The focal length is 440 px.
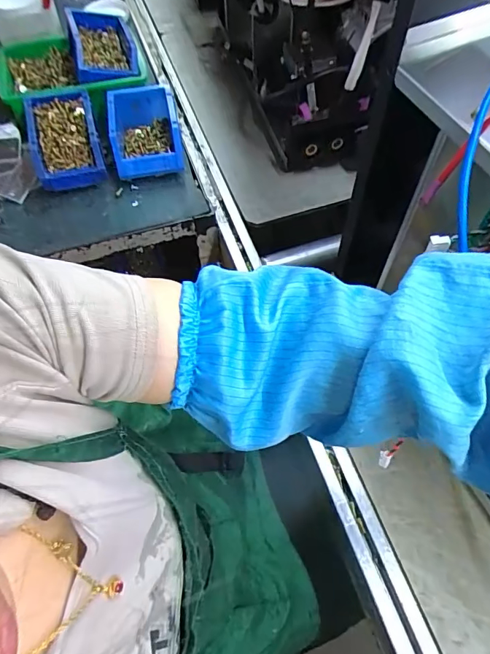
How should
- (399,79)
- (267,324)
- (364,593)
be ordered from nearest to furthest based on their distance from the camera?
(267,324) < (399,79) < (364,593)

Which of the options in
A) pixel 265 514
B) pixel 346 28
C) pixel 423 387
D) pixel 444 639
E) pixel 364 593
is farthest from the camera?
pixel 346 28

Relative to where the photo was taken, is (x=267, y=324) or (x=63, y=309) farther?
(x=267, y=324)

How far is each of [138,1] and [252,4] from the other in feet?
1.540

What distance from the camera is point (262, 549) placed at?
597mm

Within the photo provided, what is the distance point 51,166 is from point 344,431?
2.057 ft

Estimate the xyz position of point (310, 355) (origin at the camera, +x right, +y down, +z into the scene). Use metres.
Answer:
(0.037, 0.016, 0.247)

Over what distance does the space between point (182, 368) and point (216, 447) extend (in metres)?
0.391

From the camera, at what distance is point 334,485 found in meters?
0.519

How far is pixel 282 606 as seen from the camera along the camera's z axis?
21.07 inches

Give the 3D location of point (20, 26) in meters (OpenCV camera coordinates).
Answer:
(-0.391, -0.523, 0.762)

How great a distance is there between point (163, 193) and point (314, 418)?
1.756ft

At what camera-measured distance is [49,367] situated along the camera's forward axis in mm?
224

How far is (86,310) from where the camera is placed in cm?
23.5

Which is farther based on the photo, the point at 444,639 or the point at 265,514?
the point at 265,514

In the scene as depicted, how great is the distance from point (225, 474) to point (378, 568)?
22.3 cm

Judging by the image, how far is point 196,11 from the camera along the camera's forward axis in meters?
0.994

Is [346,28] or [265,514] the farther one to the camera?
[346,28]

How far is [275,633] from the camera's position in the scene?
53.2cm

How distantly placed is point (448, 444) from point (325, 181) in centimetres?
61.4

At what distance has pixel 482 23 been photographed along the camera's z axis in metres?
0.374

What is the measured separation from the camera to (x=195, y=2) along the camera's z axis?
100.3 centimetres

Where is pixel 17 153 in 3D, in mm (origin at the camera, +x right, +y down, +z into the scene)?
(-371, -283, 713)
